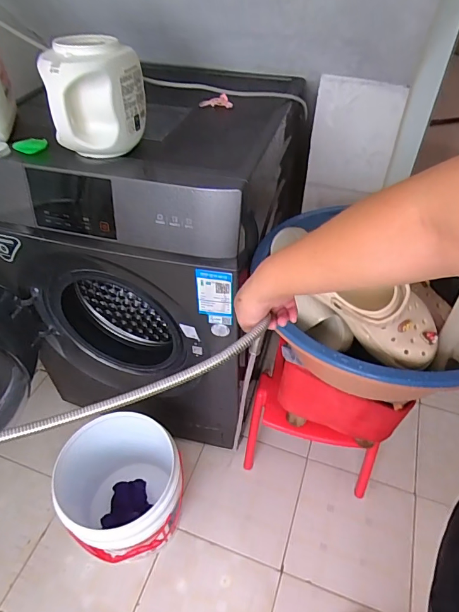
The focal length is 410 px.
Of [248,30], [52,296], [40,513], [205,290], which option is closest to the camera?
[205,290]

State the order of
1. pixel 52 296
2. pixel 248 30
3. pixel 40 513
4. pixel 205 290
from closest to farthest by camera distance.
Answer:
pixel 205 290 < pixel 248 30 < pixel 52 296 < pixel 40 513

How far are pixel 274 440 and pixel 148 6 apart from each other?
1.151 m

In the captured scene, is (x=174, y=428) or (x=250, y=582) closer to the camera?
(x=250, y=582)

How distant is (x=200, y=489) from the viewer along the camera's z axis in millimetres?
1125

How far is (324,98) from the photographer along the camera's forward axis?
98.9cm

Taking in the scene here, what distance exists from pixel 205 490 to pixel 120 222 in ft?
2.571

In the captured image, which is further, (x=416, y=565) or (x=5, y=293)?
(x=416, y=565)

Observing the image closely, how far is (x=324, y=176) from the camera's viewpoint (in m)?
1.105

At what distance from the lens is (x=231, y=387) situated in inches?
42.63

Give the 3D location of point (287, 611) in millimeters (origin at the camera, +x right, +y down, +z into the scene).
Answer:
(137, 713, 959)

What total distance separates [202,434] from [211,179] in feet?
2.586

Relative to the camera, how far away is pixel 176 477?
895mm

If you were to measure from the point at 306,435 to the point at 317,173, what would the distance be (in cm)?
67.8

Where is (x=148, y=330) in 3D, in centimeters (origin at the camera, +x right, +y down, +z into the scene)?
(-25.2, 7.8, 128.1)

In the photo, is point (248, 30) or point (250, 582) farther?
point (250, 582)

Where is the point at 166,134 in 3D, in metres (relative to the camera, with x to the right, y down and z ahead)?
(-0.123, -0.335, 0.803)

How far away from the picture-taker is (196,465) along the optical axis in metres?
1.187

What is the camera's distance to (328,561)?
1.019 metres

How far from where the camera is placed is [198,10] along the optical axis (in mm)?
847

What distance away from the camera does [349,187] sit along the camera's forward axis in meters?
1.116

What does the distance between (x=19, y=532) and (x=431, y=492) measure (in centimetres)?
111.5

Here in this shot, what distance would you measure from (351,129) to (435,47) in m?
0.254
